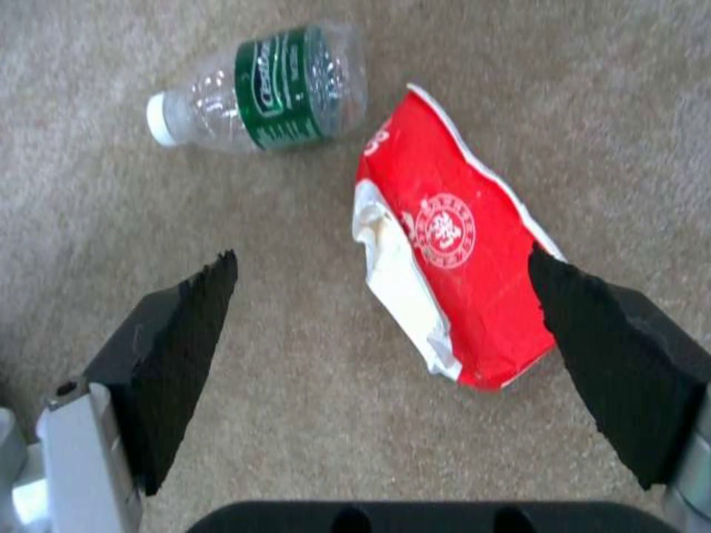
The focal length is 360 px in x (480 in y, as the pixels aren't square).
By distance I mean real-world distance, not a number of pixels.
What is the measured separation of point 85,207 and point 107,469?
37.0 centimetres

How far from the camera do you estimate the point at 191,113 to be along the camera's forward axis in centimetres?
28.0

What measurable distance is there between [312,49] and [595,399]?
0.224 m

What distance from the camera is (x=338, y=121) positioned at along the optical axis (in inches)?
10.46

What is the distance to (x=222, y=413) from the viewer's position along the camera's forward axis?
285 millimetres

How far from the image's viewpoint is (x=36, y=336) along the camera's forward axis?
0.339 metres

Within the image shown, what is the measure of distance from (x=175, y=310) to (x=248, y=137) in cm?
20.1

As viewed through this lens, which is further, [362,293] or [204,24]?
[204,24]

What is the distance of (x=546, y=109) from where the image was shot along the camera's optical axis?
25.9 centimetres

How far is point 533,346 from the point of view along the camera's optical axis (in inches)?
8.44

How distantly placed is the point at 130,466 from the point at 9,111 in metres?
0.483

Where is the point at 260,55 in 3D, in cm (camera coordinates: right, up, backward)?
(-6.6, 11.0, -25.0)

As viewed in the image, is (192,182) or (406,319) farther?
(192,182)

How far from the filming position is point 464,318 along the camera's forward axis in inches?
9.00

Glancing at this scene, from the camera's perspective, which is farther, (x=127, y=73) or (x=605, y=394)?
(x=127, y=73)

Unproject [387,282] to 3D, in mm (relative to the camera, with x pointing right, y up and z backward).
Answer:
(22, -9, -250)

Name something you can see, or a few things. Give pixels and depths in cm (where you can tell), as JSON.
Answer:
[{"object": "crushed red-and-white wrapper", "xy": [459, 274], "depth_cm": 23.4}, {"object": "clear green-labelled bottle", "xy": [274, 84]}]

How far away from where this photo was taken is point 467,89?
10.85 inches
